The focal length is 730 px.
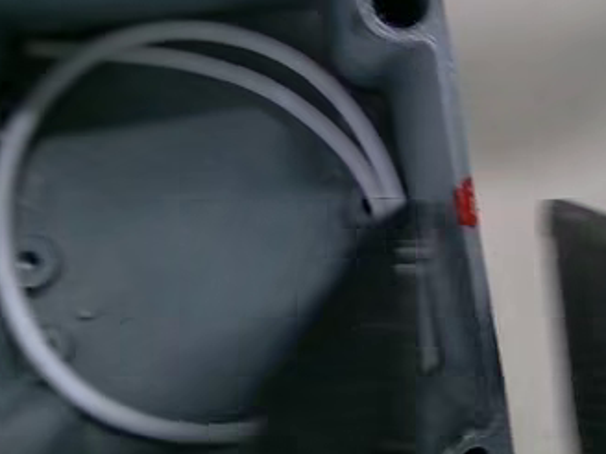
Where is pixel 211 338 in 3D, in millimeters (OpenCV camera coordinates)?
(-14, 17, 116)

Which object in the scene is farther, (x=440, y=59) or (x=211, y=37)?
(x=211, y=37)

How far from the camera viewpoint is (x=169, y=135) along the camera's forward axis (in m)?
0.113

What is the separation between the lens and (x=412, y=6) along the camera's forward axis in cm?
8.6

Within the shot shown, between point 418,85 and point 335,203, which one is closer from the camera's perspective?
point 418,85

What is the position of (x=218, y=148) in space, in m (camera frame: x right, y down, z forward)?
(-0.012, -0.012, 0.113)

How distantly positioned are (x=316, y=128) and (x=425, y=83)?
0.025m

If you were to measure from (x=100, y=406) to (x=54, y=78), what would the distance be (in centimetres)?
4.7

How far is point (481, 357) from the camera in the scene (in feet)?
0.279

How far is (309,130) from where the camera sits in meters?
0.113

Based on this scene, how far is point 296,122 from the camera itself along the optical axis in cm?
11.3

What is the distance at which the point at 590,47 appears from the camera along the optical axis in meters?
0.128

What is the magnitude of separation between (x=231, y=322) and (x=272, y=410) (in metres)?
0.048

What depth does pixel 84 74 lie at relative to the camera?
112mm

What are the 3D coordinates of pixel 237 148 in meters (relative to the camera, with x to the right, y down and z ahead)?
(-0.010, -0.012, 0.113)

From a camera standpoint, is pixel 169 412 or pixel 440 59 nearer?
pixel 440 59

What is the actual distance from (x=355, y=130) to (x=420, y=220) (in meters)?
0.021

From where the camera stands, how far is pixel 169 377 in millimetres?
116

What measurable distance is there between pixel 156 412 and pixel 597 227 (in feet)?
0.234

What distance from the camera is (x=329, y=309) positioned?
79mm

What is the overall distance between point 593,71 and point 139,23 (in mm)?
80
